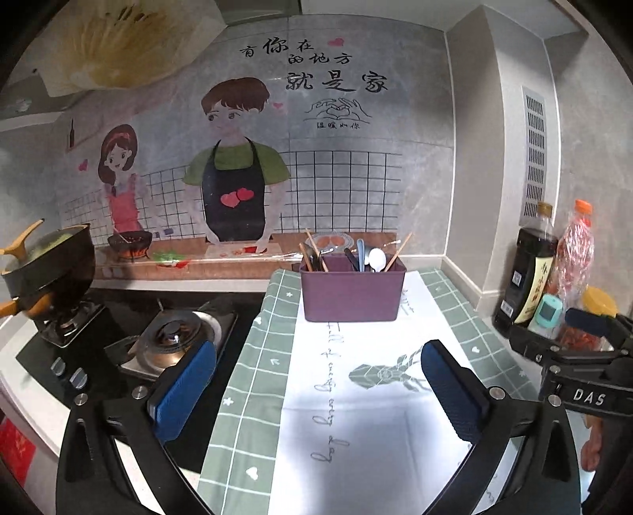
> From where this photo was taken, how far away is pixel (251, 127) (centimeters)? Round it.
That's 48 centimeters.
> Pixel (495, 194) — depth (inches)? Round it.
I'd estimate 14 inches.
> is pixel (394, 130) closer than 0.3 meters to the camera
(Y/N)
N
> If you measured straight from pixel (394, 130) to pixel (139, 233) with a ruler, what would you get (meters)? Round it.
About 0.75 meters.
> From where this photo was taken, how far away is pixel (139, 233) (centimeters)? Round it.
It's 58 centimeters away.
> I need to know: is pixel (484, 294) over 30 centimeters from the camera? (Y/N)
Y
